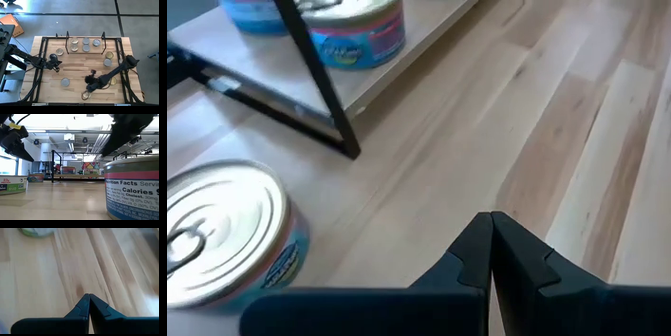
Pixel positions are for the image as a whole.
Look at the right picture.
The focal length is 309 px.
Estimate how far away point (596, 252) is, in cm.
19.9
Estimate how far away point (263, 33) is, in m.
0.258
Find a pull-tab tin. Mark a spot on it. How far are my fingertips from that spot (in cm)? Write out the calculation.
Where the fingertips would meet: at (493, 227), depth ≈ 11.0 cm
Pull-tab tin: at (216, 236), depth ≈ 15.8 cm
Ahead = object depth - fingertip depth = 15.8 - 11.0 = 4.8 cm
Right of the fingertips ≈ -13.9 cm
Down from the fingertips ≈ 1.4 cm
Total distance = √(ahead² + right² + down²) = √(4.8² + (-13.9)² + 1.4²) = 14.8 cm
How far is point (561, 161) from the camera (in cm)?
24.0
